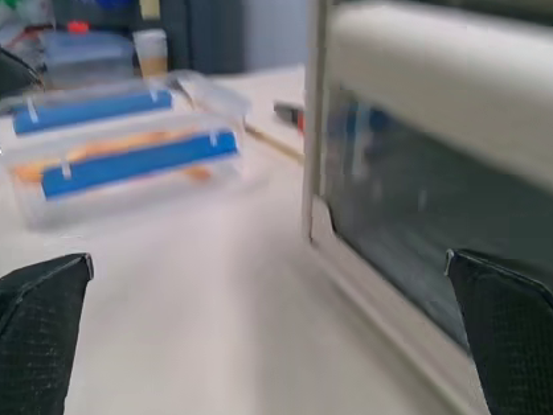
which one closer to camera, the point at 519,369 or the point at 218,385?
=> the point at 519,369
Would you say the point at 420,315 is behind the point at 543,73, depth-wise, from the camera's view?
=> yes
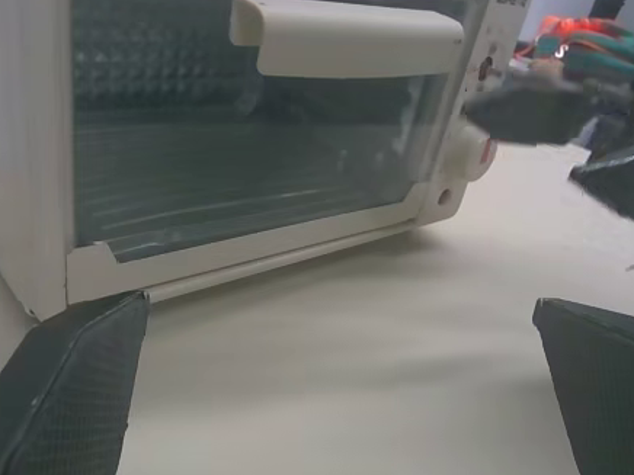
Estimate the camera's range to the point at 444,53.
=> approximately 294mm
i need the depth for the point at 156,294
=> approximately 277mm
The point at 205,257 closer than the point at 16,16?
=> no
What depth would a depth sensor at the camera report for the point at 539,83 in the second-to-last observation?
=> approximately 140mm
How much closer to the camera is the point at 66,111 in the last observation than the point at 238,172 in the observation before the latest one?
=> 267mm
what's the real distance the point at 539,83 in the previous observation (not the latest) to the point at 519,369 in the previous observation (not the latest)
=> approximately 90mm
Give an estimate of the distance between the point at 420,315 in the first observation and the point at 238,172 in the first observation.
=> approximately 264mm
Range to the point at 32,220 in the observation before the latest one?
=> approximately 400mm
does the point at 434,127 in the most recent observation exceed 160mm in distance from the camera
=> yes
